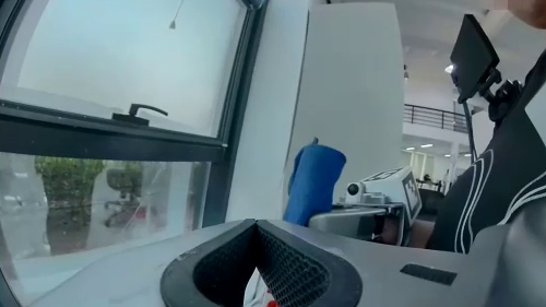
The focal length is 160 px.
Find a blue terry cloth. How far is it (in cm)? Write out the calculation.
Location: (319, 165)
Endpoints: (290, 177), (332, 190)
Apparent size = √((332 - 290)² + (190 - 177)²) = 44 px
Physical size ≈ 4.4 cm
Depth = focal length · physical size / apparent size = 160 · 4.4 / 44 = 16.0 cm
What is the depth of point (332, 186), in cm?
15.4
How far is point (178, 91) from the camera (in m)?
0.58
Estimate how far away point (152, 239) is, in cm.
62.7
